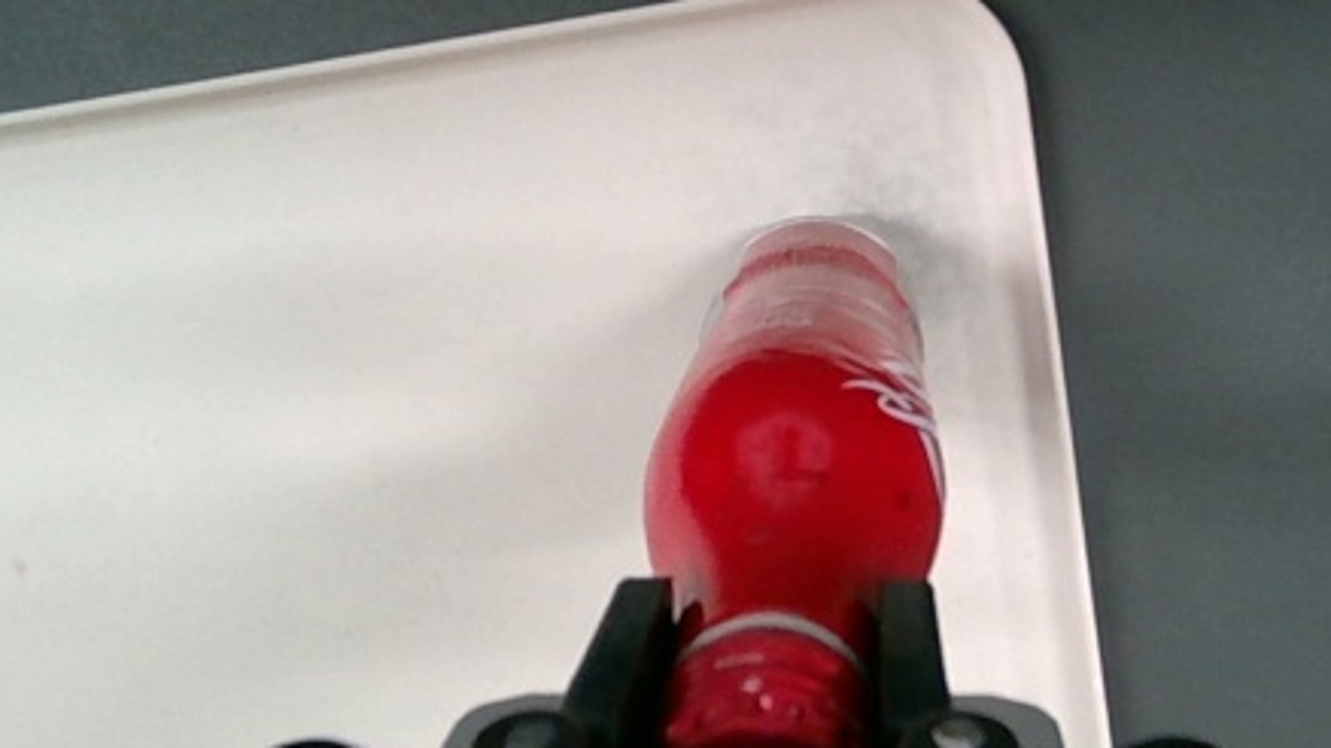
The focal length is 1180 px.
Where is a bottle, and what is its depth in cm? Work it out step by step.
Position in the image: (794, 463)
Opposite edges: (657, 571), (924, 574)
Apparent span = √((924 - 657)² + (574 - 571)²) = 267 px
Actual span ≈ 3.8 cm
Distance = focal length · actual span / apparent span = 1180 · 3.8 / 267 = 16.8 cm
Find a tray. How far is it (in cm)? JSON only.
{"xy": [259, 387], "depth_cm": 32.7}
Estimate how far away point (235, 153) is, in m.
0.317
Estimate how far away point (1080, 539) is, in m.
0.321
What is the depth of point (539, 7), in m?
0.309
